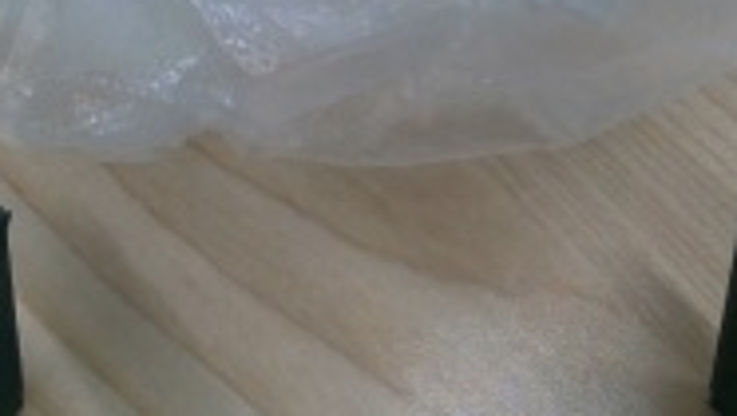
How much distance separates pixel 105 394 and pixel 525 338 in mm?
50

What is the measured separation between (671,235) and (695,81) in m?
0.024

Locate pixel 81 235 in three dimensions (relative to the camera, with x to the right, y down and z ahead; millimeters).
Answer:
(-37, 4, 108)

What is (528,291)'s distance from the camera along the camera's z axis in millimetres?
108

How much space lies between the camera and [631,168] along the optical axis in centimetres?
11.8

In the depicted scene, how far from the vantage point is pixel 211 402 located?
0.099m

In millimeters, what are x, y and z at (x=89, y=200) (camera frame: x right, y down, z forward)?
(-37, -1, 111)

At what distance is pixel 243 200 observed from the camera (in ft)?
0.368

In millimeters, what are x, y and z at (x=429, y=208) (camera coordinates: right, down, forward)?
(8, 0, 113)

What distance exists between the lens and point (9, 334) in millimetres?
88

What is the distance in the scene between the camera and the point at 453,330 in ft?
0.345

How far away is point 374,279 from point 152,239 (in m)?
0.029

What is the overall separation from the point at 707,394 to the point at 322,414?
45 millimetres

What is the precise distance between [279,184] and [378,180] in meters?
0.013

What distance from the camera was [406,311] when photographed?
10.6cm

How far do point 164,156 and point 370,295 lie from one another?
34 mm

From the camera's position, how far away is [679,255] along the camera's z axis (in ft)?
0.368

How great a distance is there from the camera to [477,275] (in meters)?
0.109
